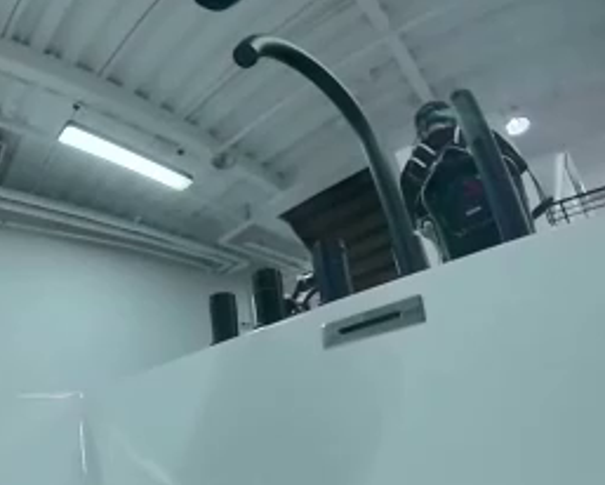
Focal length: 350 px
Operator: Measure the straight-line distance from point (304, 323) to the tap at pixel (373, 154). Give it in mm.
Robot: 217 mm
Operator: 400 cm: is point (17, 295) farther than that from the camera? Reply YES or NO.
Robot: NO
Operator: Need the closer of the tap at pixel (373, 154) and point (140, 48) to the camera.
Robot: The tap at pixel (373, 154)
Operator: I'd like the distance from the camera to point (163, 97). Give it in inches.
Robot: 106 in
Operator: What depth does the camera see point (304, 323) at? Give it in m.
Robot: 0.38 m
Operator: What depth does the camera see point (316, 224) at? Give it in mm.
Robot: 4320 mm
